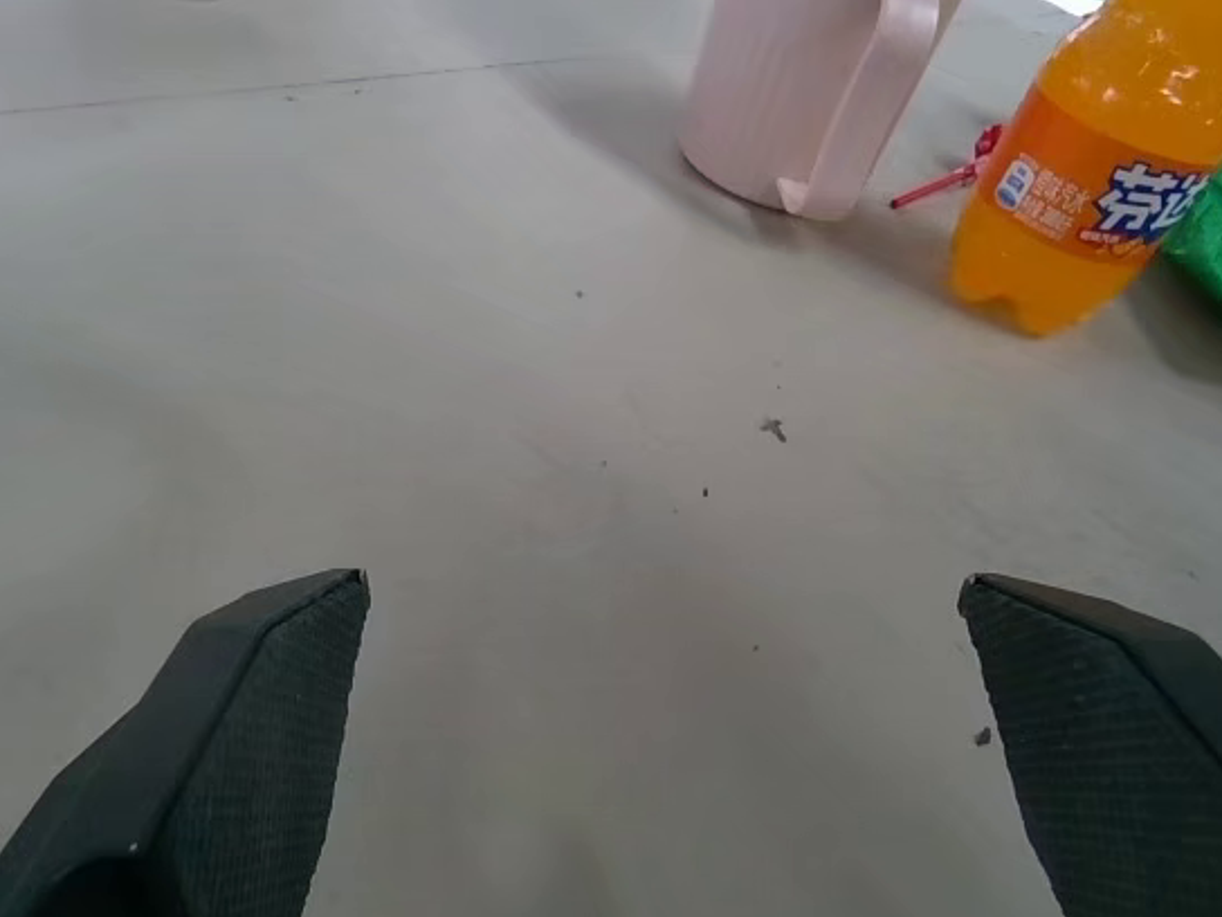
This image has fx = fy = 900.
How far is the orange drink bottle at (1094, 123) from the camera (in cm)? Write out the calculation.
Real size: about 5.5 cm
Opposite edges: (1036, 80), (1194, 198)
Size in pixels = sqrt((1194 - 1036)^2 + (198 - 80)^2) = 197 px
Depth = focal length * real size / size in pixels = 900 * 5.5 / 197 = 25.1 cm
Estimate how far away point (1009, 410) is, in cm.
24.9
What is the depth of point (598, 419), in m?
0.209
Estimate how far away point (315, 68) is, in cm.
30.6
